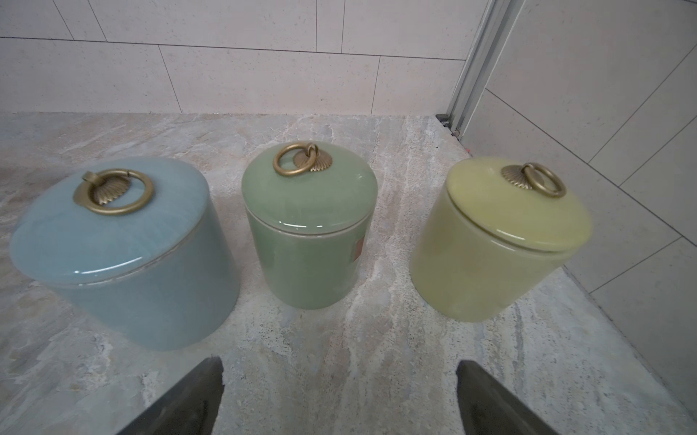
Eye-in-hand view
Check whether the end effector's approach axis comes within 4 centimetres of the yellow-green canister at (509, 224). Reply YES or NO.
NO
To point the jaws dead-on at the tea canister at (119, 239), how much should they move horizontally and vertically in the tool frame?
9.3 centimetres to the left, then 3.8 centimetres up
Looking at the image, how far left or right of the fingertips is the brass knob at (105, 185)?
11.2 centimetres to the left
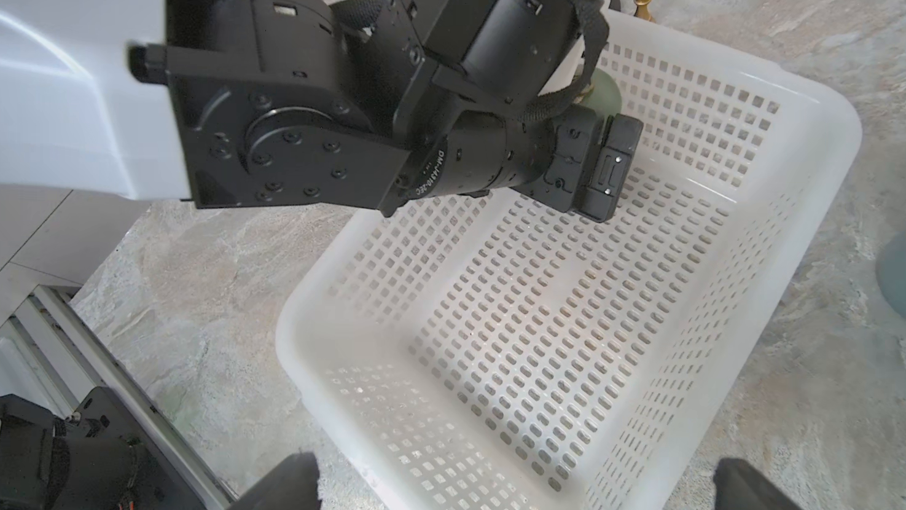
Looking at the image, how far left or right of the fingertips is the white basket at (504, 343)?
1.2 centimetres to the left
